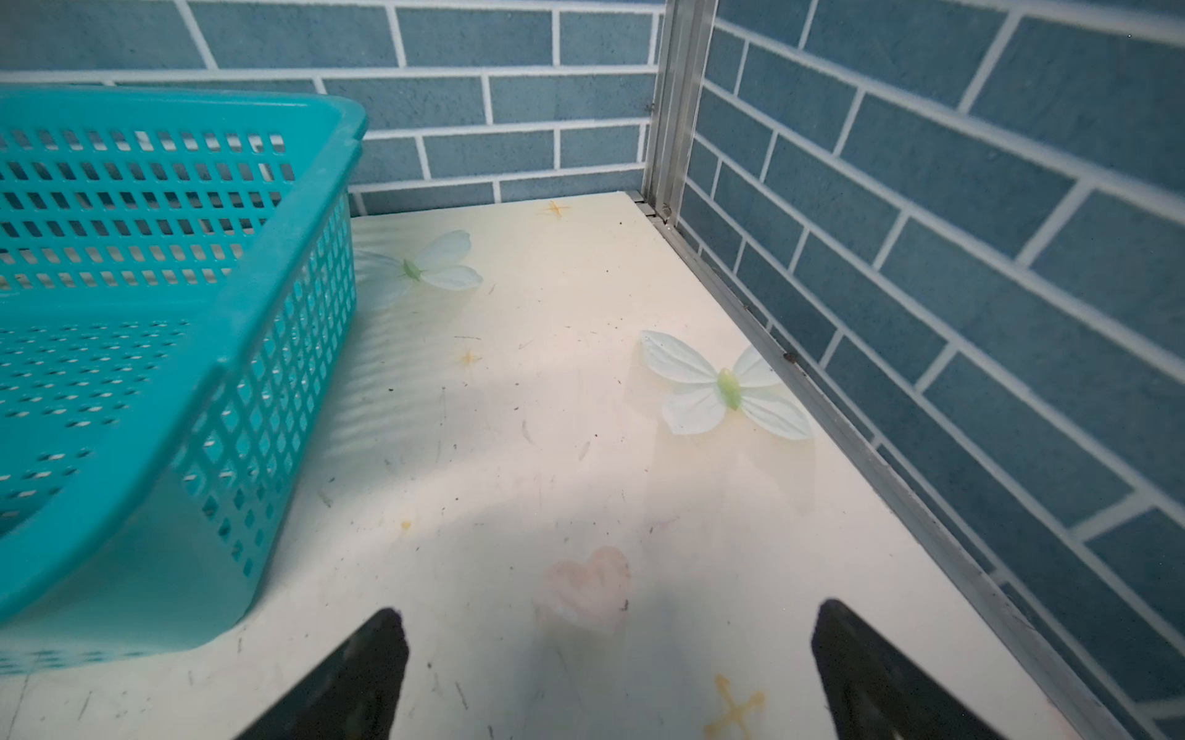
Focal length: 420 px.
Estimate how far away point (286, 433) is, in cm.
17.7
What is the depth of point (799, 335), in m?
0.349
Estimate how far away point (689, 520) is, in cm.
20.2
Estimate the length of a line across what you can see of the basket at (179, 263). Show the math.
True size ≈ 25.4 cm
Edges: (182, 91), (182, 648)
Apparent size = 648 − 91 = 557 px
